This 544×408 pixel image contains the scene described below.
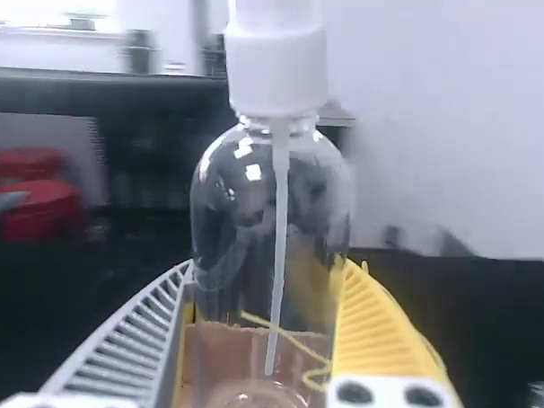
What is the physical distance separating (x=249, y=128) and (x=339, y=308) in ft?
0.172

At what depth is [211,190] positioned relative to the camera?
0.098 metres

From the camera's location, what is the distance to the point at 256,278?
0.322ft

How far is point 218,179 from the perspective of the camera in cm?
9.7

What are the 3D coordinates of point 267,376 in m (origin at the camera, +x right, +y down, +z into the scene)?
(-0.001, 0.044, 0.105)

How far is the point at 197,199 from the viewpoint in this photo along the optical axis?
10.2cm

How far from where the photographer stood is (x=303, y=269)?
9.8 cm

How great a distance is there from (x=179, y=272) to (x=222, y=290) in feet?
0.065

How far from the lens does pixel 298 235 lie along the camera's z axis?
96 mm

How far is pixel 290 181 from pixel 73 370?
0.059 meters

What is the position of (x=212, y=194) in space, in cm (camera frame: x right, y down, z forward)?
(-1.4, -0.2, 9.8)

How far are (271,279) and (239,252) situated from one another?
10mm

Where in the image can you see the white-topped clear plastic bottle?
(269,195)

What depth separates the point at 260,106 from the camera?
0.087 m

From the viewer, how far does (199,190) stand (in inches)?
3.99
